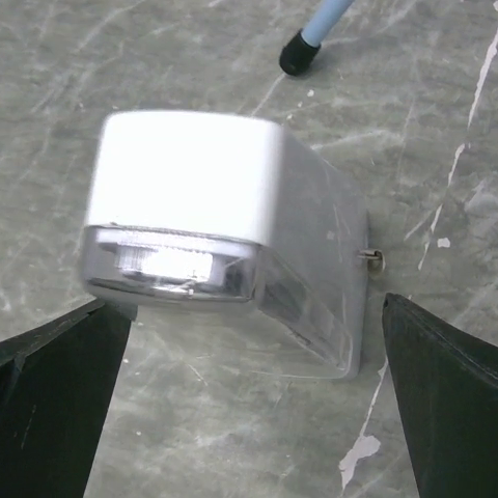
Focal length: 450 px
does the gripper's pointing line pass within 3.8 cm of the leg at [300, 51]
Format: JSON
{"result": true}

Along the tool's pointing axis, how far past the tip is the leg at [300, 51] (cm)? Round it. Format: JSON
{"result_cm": 19}

